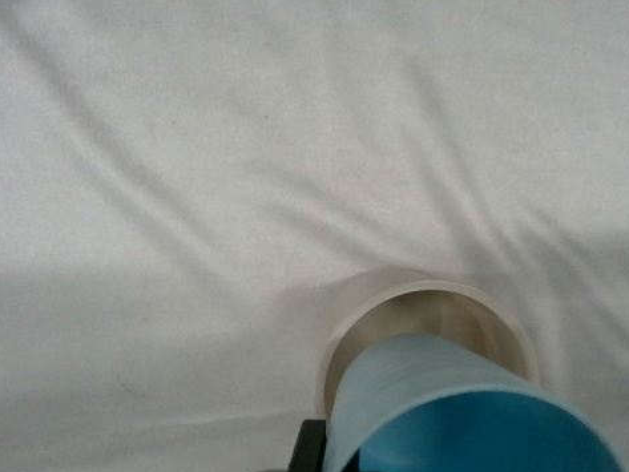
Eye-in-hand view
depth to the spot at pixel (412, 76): 284 mm
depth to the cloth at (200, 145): 281 mm
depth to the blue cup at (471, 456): 191 mm
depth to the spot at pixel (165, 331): 283 mm
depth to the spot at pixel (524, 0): 285 mm
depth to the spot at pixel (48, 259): 279 mm
